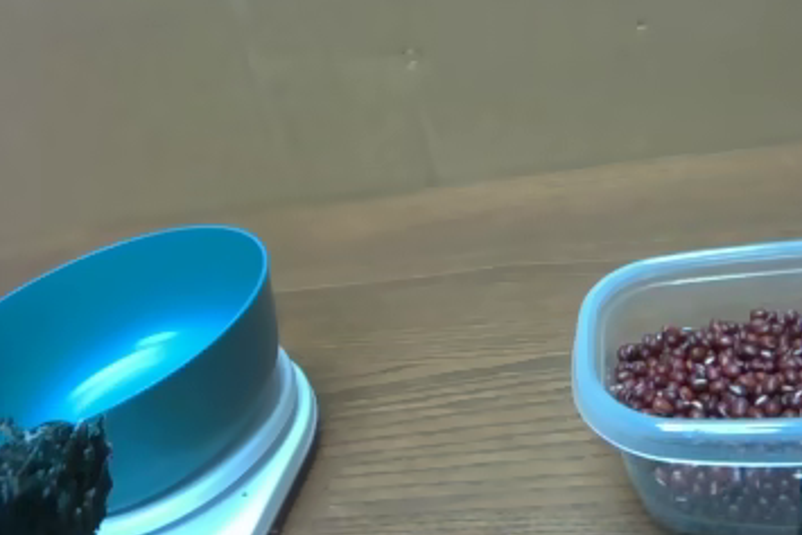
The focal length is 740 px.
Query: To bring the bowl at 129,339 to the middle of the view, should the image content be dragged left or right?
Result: right
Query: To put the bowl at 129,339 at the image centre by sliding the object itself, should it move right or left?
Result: right
